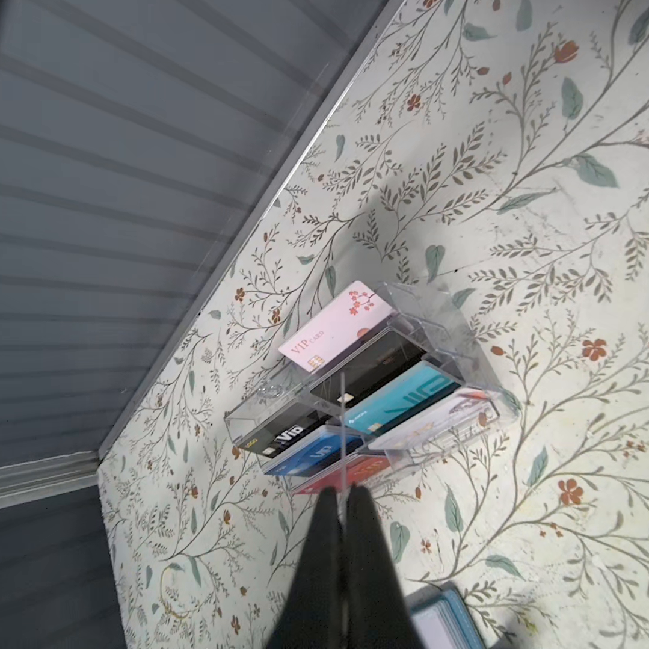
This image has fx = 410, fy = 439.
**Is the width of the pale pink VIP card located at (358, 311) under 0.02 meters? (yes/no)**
no

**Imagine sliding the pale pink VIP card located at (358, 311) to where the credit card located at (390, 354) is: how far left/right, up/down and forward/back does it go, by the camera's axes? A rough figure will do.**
right 0.02 meters, down 0.03 meters and forward 0.00 meters

